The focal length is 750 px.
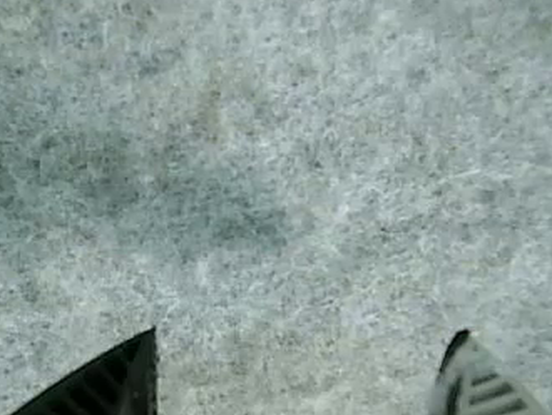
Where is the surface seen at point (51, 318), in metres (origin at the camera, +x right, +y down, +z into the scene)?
(-0.044, 0.022, 0.145)

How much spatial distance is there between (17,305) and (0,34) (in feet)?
0.173

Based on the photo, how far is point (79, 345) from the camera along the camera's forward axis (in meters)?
0.149

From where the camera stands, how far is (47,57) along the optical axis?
0.402ft

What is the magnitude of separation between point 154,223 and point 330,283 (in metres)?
0.036

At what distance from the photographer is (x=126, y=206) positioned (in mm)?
136

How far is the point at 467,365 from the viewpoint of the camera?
4.48 inches

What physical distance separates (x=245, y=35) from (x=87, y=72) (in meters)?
0.027

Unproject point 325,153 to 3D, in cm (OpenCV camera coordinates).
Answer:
(0.9, -1.0, 13.5)

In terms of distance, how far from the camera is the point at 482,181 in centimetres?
14.1

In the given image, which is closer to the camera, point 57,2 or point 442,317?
point 57,2

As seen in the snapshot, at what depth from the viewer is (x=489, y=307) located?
0.505 feet

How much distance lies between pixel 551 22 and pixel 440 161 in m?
0.028

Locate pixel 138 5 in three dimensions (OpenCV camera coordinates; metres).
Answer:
(-0.022, -0.032, 0.120)

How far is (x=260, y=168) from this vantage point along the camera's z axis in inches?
5.33

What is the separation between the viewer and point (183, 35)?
123mm

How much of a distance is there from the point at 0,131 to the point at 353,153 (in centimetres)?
6.2

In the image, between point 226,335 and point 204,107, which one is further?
point 226,335

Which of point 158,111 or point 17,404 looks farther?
point 17,404

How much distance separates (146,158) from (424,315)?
6.4cm

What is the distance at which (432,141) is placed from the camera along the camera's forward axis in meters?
0.137
